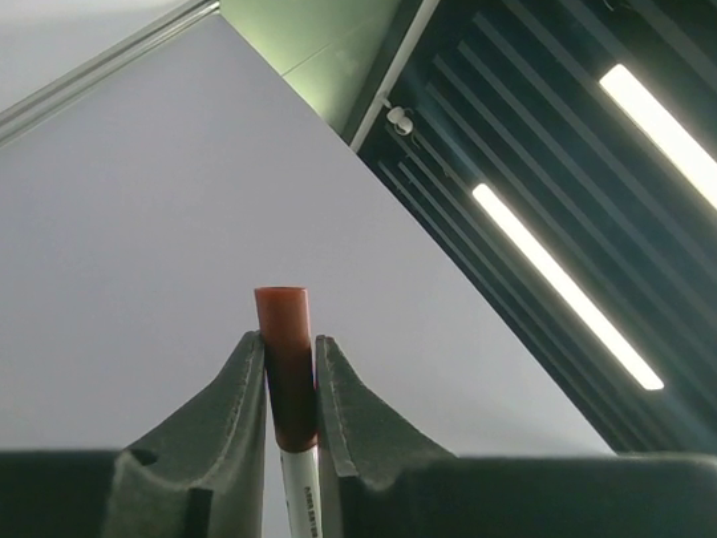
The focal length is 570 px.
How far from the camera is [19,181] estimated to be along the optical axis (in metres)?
0.836

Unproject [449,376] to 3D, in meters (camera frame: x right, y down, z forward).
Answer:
(0.140, 0.169, 0.914)

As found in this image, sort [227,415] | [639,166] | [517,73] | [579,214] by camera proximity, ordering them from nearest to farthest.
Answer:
[227,415] < [639,166] < [517,73] < [579,214]

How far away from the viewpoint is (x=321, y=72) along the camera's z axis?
7.466ft

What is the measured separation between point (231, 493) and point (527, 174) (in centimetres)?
254.1

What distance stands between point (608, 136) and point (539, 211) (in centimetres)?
52.4

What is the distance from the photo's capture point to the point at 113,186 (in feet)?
2.857

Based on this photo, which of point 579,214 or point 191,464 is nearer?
point 191,464

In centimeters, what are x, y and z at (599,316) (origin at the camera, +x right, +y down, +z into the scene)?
(106.1, 21.3, 263.8)

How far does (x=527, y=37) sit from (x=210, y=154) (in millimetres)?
1564

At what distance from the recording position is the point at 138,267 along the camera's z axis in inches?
33.39

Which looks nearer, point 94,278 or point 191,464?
point 191,464

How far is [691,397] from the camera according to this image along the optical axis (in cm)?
253.1

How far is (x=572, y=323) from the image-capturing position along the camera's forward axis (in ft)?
9.248

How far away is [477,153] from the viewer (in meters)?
2.614

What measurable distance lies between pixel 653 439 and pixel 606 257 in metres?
1.048

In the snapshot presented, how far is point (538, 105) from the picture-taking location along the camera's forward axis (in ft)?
7.297

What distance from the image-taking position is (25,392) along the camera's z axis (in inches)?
29.90

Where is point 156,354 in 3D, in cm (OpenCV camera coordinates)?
(-30.1, 12.6, 81.9)

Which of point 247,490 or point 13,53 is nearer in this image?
point 247,490

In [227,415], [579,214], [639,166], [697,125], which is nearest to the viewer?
[227,415]

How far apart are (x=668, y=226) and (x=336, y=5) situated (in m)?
1.402

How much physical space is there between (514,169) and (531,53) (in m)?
0.516
